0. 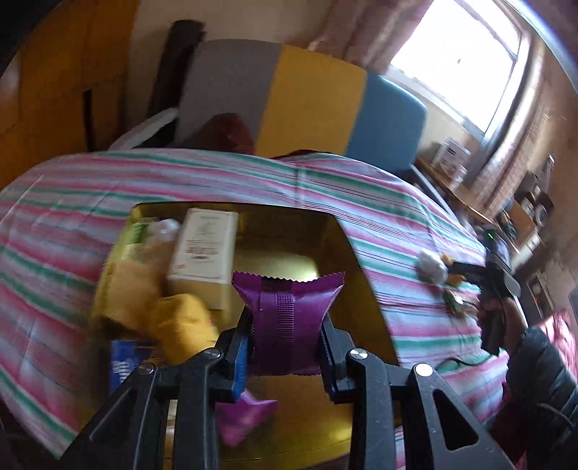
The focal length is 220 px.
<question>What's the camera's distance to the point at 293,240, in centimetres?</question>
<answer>32.0</answer>
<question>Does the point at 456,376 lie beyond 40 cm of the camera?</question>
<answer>nope</answer>
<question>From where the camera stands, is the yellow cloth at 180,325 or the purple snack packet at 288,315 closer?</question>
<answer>purple snack packet</answer>
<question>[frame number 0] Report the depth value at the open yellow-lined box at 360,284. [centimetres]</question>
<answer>24.0</answer>
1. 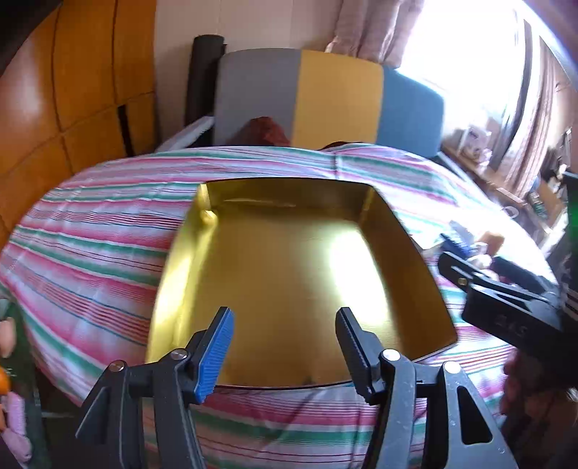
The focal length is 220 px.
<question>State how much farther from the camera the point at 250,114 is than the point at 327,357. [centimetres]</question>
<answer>65.8</answer>
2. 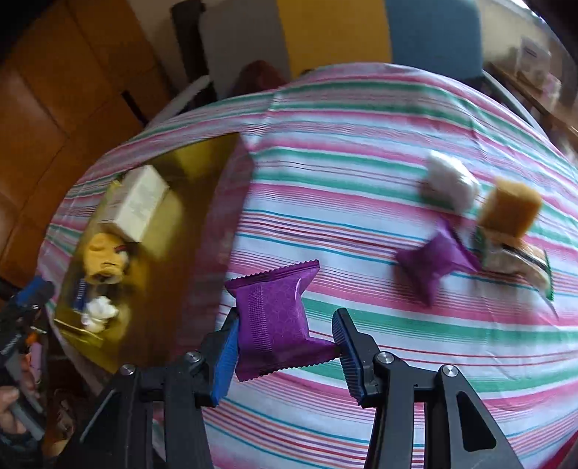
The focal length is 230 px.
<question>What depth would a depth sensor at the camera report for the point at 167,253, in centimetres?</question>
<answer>24.1</answer>
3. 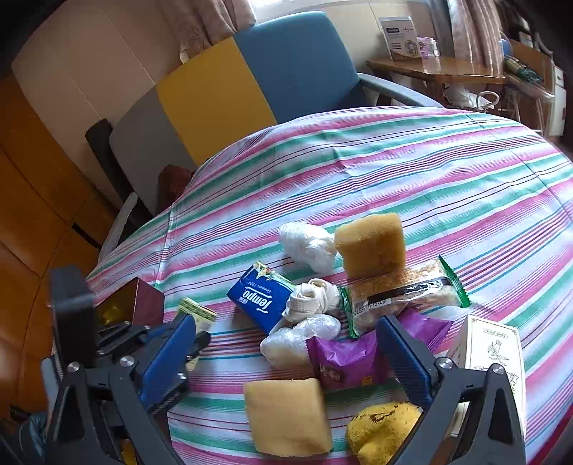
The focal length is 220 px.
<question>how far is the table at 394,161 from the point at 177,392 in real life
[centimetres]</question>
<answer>37.1</answer>
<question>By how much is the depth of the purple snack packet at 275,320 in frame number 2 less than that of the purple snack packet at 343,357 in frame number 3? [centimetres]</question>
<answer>4.0</answer>
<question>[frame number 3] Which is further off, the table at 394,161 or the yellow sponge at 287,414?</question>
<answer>table</answer>
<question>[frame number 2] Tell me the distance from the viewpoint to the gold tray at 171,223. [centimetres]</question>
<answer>26.5</answer>
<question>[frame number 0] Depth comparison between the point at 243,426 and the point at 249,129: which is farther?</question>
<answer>point at 249,129</answer>
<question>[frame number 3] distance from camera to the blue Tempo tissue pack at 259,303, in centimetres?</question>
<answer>20.3</answer>
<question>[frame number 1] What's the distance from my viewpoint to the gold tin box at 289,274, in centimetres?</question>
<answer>26.3</answer>
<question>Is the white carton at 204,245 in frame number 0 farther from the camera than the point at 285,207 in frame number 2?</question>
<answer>nope</answer>
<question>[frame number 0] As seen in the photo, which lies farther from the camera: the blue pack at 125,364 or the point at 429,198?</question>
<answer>point at 429,198</answer>
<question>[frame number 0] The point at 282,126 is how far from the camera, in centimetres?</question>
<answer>81.4</answer>
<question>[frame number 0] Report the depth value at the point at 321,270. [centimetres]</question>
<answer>29.9</answer>
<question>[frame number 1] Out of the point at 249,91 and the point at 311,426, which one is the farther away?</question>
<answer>point at 249,91</answer>
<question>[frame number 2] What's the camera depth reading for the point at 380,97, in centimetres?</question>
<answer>29.8</answer>
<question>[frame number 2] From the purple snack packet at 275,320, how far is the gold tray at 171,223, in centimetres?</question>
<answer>22.8</answer>
